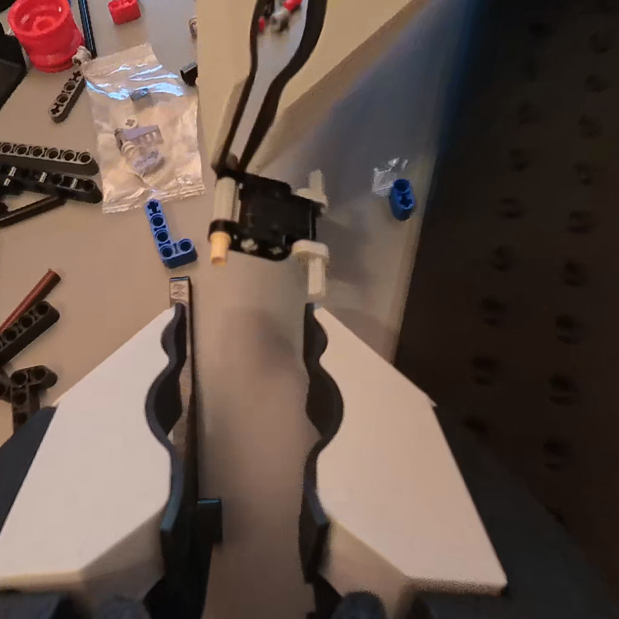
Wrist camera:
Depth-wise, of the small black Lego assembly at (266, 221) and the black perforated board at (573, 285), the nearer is the small black Lego assembly.
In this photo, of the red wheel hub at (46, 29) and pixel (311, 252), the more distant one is the red wheel hub at (46, 29).
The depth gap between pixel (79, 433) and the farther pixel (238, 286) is eleven centimetres.
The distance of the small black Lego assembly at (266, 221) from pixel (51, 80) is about eighteen centimetres.
